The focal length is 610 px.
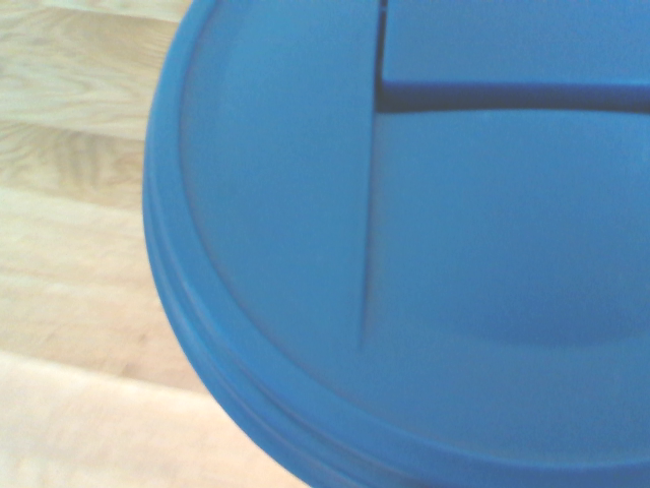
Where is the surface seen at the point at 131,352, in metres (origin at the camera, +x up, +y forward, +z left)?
(-0.065, 0.354, 0.111)

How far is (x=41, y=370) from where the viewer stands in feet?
1.161

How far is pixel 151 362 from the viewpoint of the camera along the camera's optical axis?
13.81 inches

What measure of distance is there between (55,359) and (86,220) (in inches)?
3.46

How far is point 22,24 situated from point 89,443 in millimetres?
308

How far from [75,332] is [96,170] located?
0.355 ft

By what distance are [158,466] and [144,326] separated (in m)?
0.078

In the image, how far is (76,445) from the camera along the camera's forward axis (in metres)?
0.335

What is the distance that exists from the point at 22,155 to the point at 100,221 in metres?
0.077

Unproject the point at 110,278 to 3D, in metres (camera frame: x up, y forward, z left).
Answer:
(-0.024, 0.374, 0.130)

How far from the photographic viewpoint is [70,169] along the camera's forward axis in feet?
1.331

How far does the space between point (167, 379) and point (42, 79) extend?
237 millimetres

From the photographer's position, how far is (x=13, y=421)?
343 mm

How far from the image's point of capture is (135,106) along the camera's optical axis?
422mm

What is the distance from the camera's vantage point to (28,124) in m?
0.421

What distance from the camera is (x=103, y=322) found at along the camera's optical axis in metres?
0.363

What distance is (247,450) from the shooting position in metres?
0.328

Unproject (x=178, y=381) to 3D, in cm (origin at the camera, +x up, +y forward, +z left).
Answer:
(-8.0, 34.6, 8.3)
